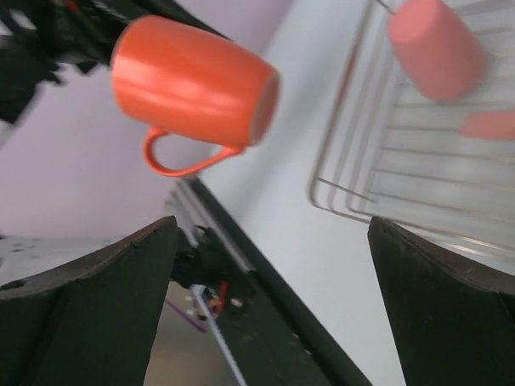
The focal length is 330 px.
Suppose I rotate this shot 90° clockwise to make it portrait. Will the tumbler sit lower or higher in the frame than the mug?
Answer:
lower
After a horizontal flip of the picture, would the tumbler sit further to the left or right than the mug?
Answer:
left
A puck slides from the rack @ (347, 201) horizontally toward the left border of the image. Will it go over the image's central vertical line?
Answer:
yes
Assuming x increases rightward, does the rack @ (347, 201) have a larger x-coordinate than the image's centre pixel?
Answer:
yes
